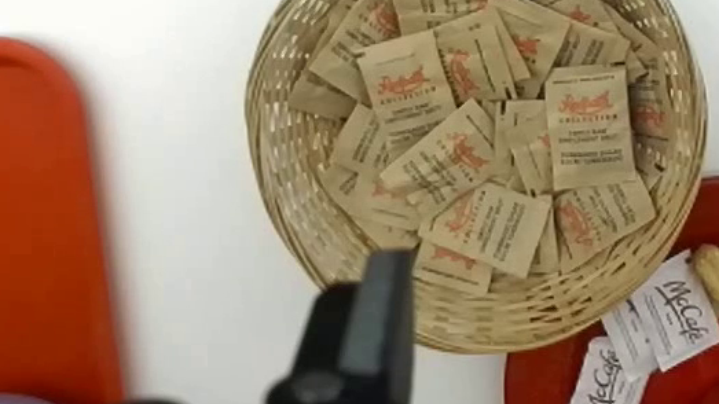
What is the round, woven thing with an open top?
A wicker basket

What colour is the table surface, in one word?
White

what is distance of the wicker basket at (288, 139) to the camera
The camera is 54.7 centimeters from the wicker basket at (288, 139).

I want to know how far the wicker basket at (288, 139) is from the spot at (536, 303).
Around 16.1 centimeters, point to point.

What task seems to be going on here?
Sorting small packets

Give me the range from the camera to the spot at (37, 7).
61.8 centimeters, roughly.

